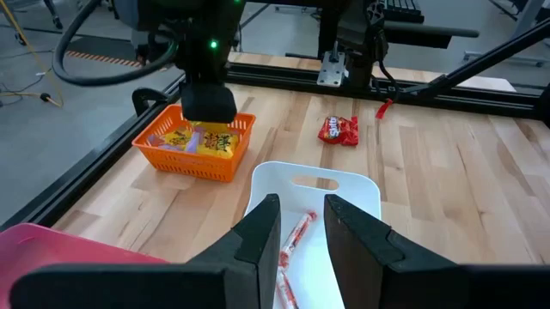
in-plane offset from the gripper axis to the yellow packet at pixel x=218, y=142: Left 9.9 cm; down 6.7 cm.
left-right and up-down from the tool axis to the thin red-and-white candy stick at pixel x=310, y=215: Right 3.1 cm; down 13.5 cm.
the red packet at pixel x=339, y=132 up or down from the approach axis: Down.
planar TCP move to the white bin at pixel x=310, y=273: Right 2.5 cm; down 16.6 cm.
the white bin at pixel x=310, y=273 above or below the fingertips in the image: Below.
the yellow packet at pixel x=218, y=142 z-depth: 41.6 cm.
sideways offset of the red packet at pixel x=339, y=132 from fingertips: Right 9.3 cm.
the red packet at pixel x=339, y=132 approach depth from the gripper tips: 36.1 cm.
